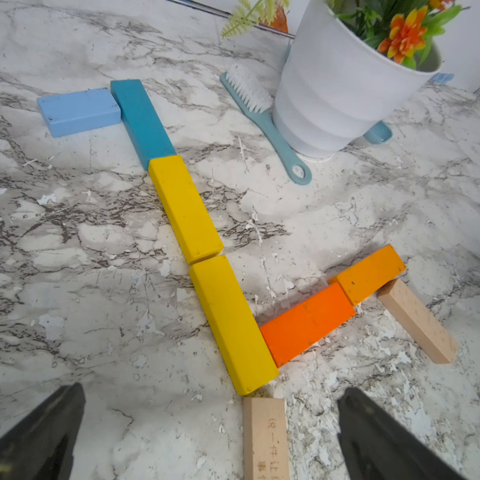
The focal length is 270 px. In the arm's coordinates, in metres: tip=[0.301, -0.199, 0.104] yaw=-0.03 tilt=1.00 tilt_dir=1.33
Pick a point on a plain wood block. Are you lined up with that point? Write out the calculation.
Plain wood block: at (399, 299)
Where the gripper would land if lowered straight down: (162, 398)
Gap right in the image ≈ 0.210 m
Gap up in the image ≈ 0.074 m
Image right, in the arm's axes = (cos(yaw), sin(yaw)) = (cos(-0.03), sin(-0.03)) = (1.000, -0.030)
Image up, in the arm's axes = (-sin(yaw), cos(yaw)) = (0.030, 1.000)
Move = gap right × image right + gap up × image up = 0.210 × (1.000, -0.030) + 0.074 × (0.030, 1.000) = (0.212, 0.068) m
New position = tip + move = (0.301, -0.199) + (0.212, 0.068) = (0.513, -0.131) m
Length of the move = √(0.212² + 0.068²) = 0.223 m
Lined up (within 0.02 m)? 0.223 ≥ 0.02, so no
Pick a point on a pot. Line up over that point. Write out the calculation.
Pot: at (343, 85)
Where the gripper would land if lowered straight down: (162, 398)
Gap right in the image ≈ 0.121 m
Gap up in the image ≈ 0.217 m
Image right, in the arm's axes = (cos(yaw), sin(yaw)) = (cos(-0.03), sin(-0.03)) = (1.000, -0.030)
Image up, in the arm's axes = (-sin(yaw), cos(yaw)) = (0.030, 1.000)
Move = gap right × image right + gap up × image up = 0.121 × (1.000, -0.030) + 0.217 × (0.030, 1.000) = (0.128, 0.213) m
New position = tip + move = (0.301, -0.199) + (0.128, 0.213) = (0.429, 0.014) m
Length of the move = √(0.128² + 0.213²) = 0.249 m
Lined up before moving (within 0.02 m)? 0.249 ≥ 0.02, so no
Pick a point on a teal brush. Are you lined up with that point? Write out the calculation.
Teal brush: at (249, 94)
Where the gripper would land if lowered straight down: (162, 398)
Gap right in the image ≈ 0.074 m
Gap up in the image ≈ 0.284 m
Image right, in the arm's axes = (cos(yaw), sin(yaw)) = (cos(-0.03), sin(-0.03)) = (1.000, -0.030)
Image up, in the arm's axes = (-sin(yaw), cos(yaw)) = (0.030, 1.000)
Move = gap right × image right + gap up × image up = 0.074 × (1.000, -0.030) + 0.284 × (0.030, 1.000) = (0.083, 0.282) m
New position = tip + move = (0.301, -0.199) + (0.083, 0.282) = (0.384, 0.083) m
Length of the move = √(0.083² + 0.282²) = 0.294 m
Lined up (within 0.02 m)? 0.294 ≥ 0.02, so no
